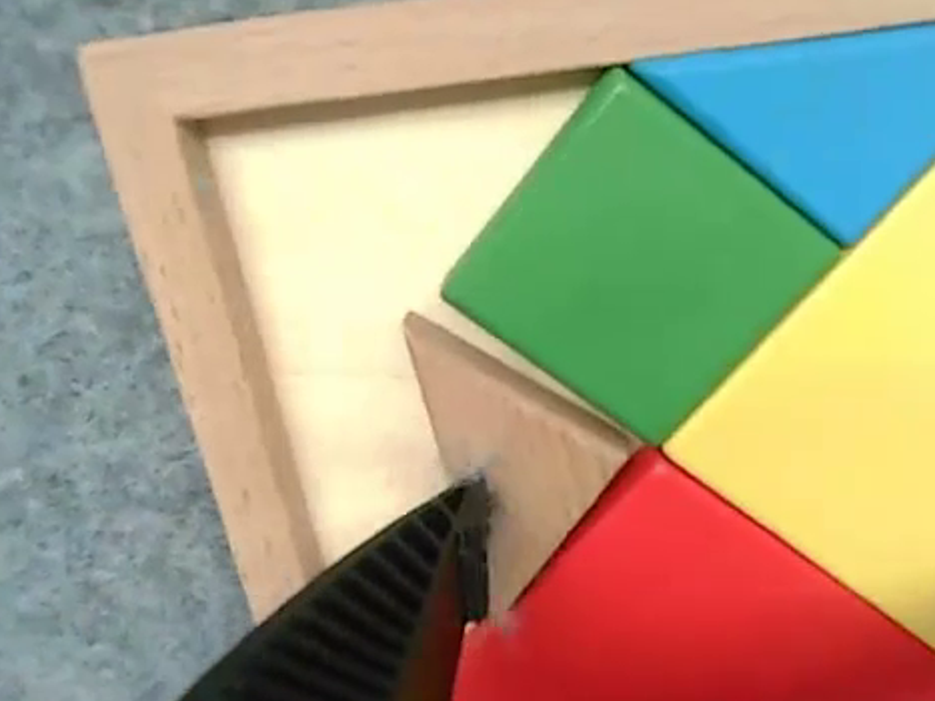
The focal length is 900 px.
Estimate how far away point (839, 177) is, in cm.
10.7
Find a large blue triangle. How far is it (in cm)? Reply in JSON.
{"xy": [839, 119], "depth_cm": 10.4}
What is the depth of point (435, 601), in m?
0.108
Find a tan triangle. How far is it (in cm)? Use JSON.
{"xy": [545, 455], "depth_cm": 12.3}
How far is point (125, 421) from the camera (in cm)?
13.2
